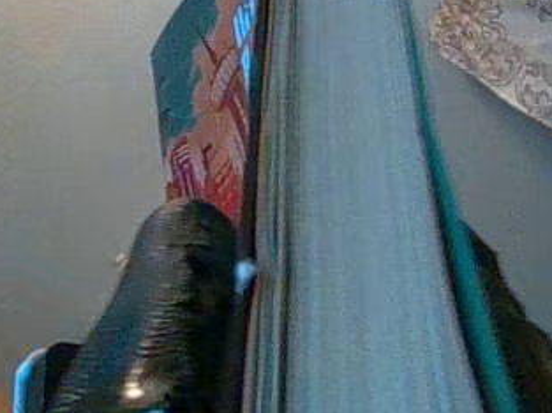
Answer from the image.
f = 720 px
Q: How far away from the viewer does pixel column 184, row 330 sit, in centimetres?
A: Approximately 7 cm
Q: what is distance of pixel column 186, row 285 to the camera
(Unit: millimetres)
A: Approximately 78 mm
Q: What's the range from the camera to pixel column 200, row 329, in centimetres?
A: Approximately 7 cm
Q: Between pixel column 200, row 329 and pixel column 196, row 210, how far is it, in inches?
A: Approximately 1 in
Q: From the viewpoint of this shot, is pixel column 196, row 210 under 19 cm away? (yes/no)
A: Yes
